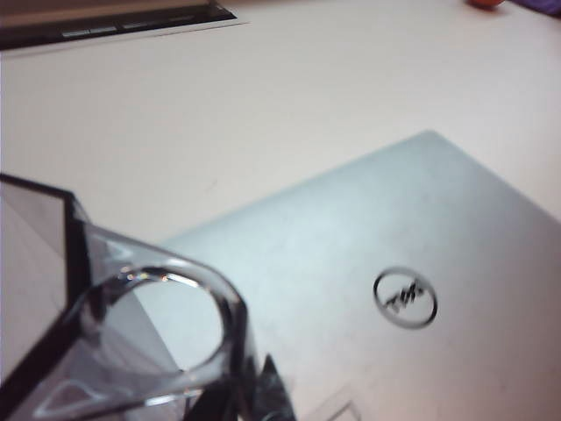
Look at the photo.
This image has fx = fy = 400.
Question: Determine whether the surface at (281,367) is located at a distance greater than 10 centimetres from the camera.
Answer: yep

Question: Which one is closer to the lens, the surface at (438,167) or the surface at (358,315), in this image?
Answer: the surface at (358,315)

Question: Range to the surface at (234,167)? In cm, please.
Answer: about 34.5 centimetres

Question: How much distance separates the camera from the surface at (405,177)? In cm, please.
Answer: about 33.5 centimetres

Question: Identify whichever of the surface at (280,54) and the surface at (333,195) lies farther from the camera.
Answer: the surface at (280,54)

